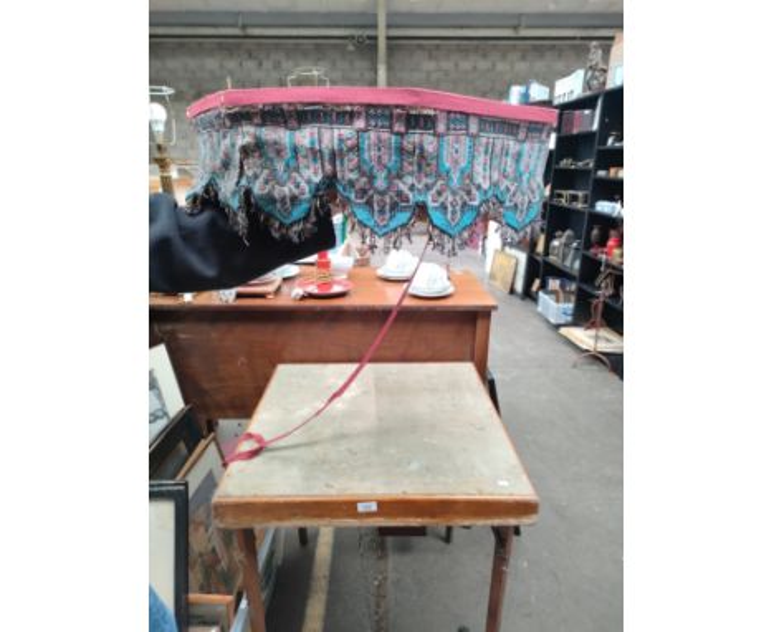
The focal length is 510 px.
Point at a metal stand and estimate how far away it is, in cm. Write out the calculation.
Pixel: (597, 318)
Edge pixels: (592, 356), (606, 270)
Span in the image = √((606 − 592)² + (356 − 270)²) = 87 px
Real span ≈ 48.6 cm
Depth = focal length × real span ÷ span in the image = 510 × 48.6 ÷ 87 = 284.9 cm
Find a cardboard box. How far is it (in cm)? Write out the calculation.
Pixel: (616, 63)
Edge pixels: (612, 86), (619, 33)
Span in the image = √((619 − 612)² + (86 − 33)²) = 53 px
Real span ≈ 27.8 cm
Depth = focal length × real span ÷ span in the image = 510 × 27.8 ÷ 53 = 267.5 cm
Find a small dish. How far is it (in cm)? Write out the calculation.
Pixel: (324, 288)
Edge pixels: (296, 287), (351, 288)
Span in the image = √((351 − 296)² + (288 − 287)²) = 55 px
Real span ≈ 19.3 cm
Depth = focal length × real span ÷ span in the image = 510 × 19.3 ÷ 55 = 179.0 cm
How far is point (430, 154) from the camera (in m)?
0.888
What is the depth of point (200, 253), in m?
0.993
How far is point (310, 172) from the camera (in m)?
0.887
